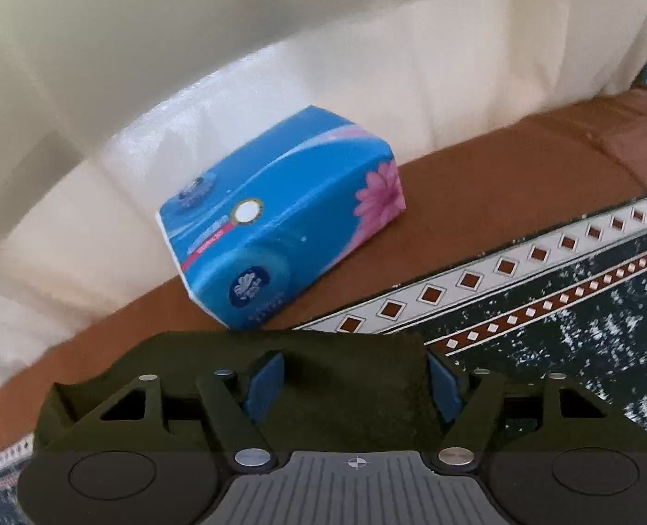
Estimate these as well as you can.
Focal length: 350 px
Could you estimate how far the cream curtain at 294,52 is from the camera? The cream curtain at 294,52 lies at roughly 182 mm from the camera.
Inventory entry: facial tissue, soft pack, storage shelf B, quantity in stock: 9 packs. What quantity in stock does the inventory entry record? 9 packs
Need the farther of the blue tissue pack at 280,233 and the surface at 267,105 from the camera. Ranking the blue tissue pack at 280,233 and the surface at 267,105 by depth, the farther comes out as the surface at 267,105.
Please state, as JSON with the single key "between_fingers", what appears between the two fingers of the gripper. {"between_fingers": "dark green cloth"}
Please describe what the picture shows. A two-fingered gripper is positioned over a dark green cloth, with a blue pack bearing a pink flower lying on a brown surface beside a patterned dark textile and a cream curtain.
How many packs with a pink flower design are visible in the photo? There is one such pack in the photo.
